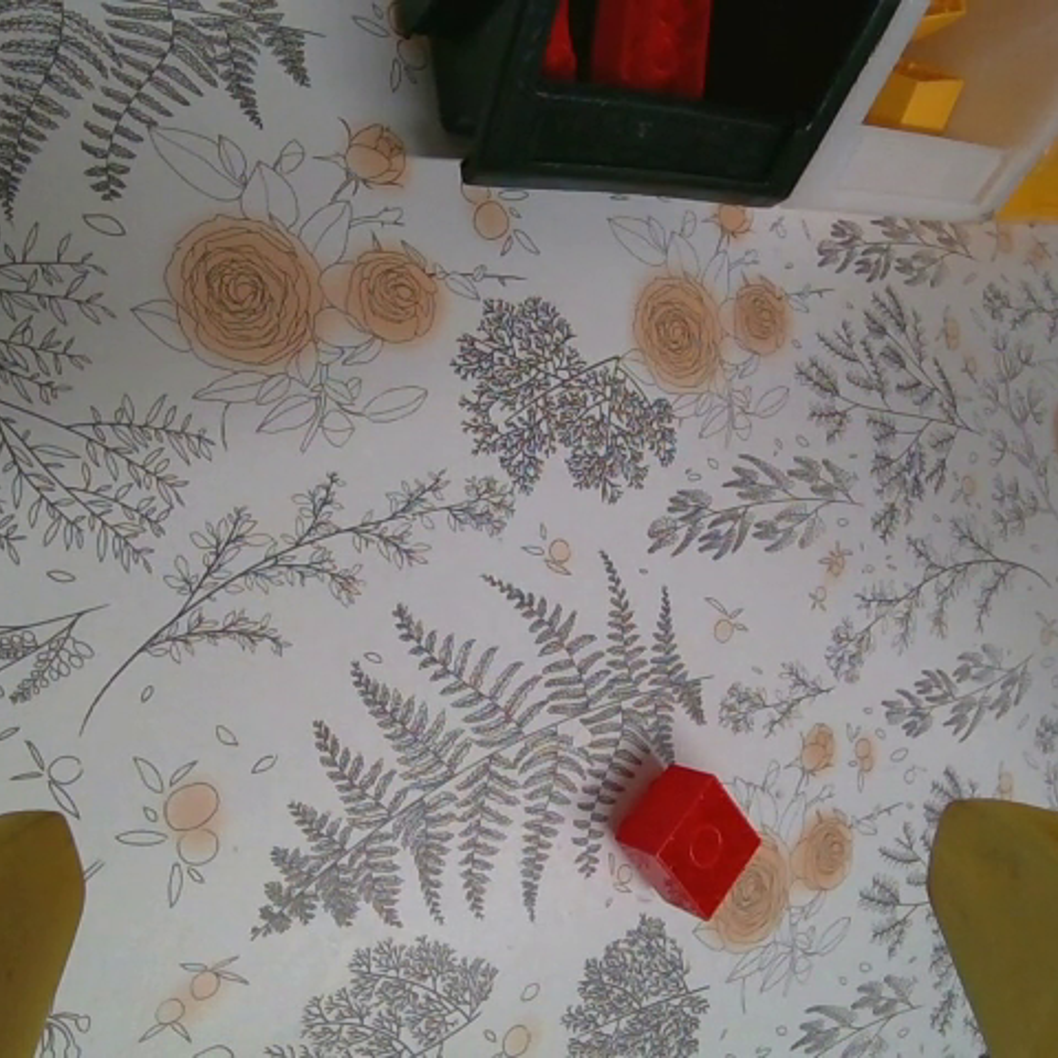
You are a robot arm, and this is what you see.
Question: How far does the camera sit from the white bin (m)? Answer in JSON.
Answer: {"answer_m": 0.314}

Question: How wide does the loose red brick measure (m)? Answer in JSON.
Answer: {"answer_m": 0.039}

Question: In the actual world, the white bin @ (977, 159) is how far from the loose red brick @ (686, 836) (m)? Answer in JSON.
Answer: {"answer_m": 0.265}

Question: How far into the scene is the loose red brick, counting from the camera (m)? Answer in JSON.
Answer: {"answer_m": 0.255}

